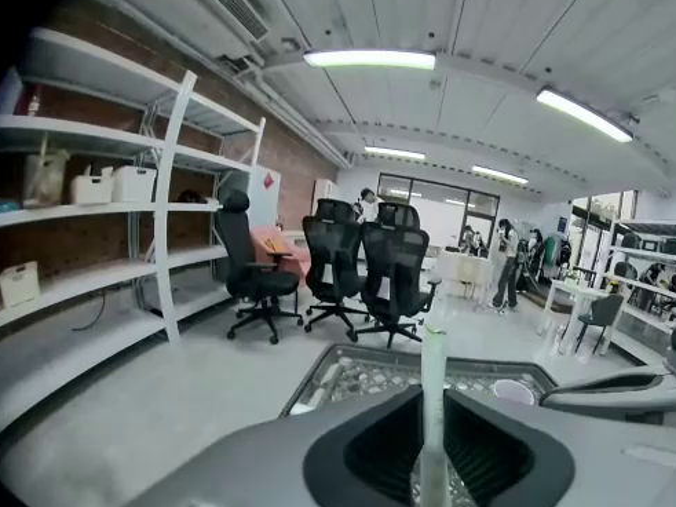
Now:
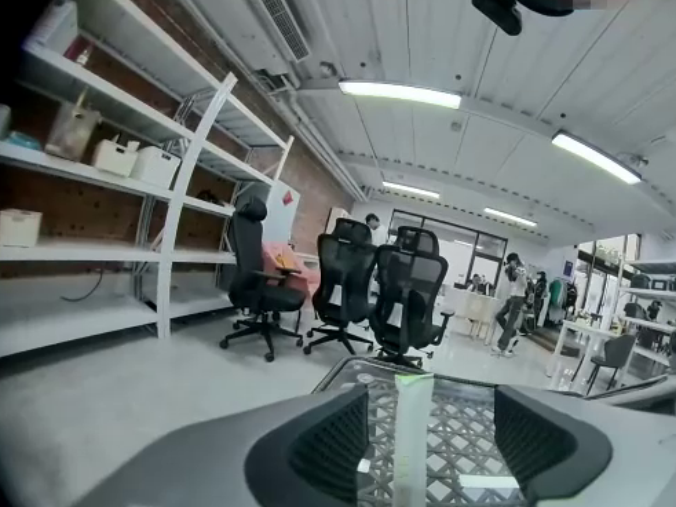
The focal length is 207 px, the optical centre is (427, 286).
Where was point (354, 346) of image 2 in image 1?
[351, 318]
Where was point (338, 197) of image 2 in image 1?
[320, 168]
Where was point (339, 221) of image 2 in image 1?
[320, 202]
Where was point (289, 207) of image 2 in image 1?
[272, 189]
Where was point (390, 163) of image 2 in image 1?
[370, 127]
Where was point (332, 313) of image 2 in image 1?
[326, 291]
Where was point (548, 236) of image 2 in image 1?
[541, 191]
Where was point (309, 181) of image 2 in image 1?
[288, 157]
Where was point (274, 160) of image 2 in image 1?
[249, 144]
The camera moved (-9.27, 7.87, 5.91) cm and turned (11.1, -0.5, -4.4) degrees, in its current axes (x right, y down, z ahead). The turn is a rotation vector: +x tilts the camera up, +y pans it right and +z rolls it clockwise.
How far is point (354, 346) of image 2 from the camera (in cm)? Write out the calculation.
In image 1: (351, 318)
Lens distortion: small
With the camera's turn undone = (351, 318) rotated by (-11.1, 0.5, 4.4) degrees = (346, 354)
Shift in x = 346 - 354 = -8 px, too small to triangulate
Depth ≈ 197.2 cm
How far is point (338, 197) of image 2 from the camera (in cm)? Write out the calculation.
In image 1: (320, 168)
Lens distortion: too large to triangulate
Depth ≈ 445.3 cm
